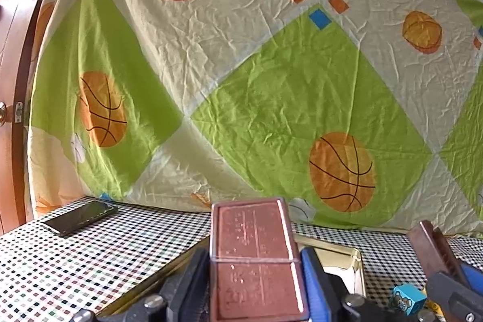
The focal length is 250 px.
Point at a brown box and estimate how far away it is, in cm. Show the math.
Pixel: (255, 259)
Edge pixels: (210, 270), (300, 263)
Apparent span = √((300 - 210)² + (270 - 263)²) = 90 px
True span ≈ 4.2 cm
Distance = focal length × true span / apparent span = 250 × 4.2 / 90 = 11.7 cm
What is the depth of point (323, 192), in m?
0.481
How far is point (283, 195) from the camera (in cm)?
50.0
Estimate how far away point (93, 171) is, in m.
0.460
